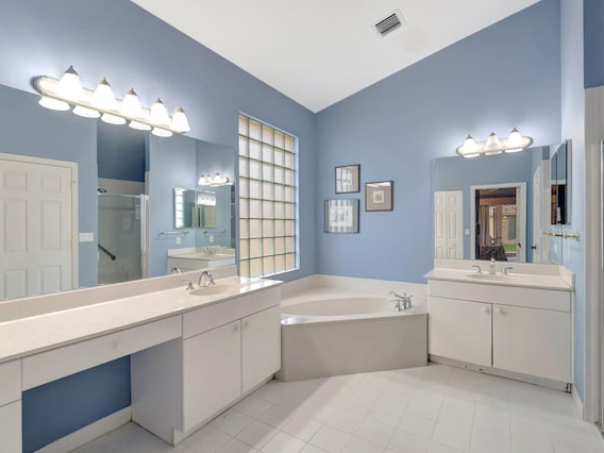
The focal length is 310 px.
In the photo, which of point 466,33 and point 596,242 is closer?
point 596,242

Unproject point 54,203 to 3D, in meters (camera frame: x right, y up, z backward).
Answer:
(-1.24, 0.11, -1.57)

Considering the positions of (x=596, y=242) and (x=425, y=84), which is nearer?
(x=596, y=242)

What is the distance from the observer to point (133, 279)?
1913 mm

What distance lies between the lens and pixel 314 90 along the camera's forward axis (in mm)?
3393

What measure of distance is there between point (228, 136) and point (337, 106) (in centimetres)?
164

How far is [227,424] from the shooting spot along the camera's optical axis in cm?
185

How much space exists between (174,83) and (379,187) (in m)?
2.23

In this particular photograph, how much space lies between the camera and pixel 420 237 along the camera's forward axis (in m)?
3.23

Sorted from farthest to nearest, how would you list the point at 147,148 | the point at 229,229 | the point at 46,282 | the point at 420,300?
1. the point at 420,300
2. the point at 229,229
3. the point at 147,148
4. the point at 46,282

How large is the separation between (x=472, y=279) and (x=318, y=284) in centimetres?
182

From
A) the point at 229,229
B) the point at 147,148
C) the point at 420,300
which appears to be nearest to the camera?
the point at 147,148

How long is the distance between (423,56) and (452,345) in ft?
9.03

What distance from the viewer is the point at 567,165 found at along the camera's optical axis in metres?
2.23

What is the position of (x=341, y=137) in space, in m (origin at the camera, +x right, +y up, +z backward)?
(0.47, 1.06, -3.71)

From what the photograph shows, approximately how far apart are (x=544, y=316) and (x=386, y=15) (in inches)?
98.6

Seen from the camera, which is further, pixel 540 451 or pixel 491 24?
pixel 491 24

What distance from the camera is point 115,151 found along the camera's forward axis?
1850mm

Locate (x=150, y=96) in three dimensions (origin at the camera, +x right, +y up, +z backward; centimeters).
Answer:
(-101, 86, -207)

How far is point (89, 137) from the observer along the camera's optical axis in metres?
1.73

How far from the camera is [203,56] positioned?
2.44 meters

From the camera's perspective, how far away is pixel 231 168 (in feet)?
8.73

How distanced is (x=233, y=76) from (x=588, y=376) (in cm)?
327
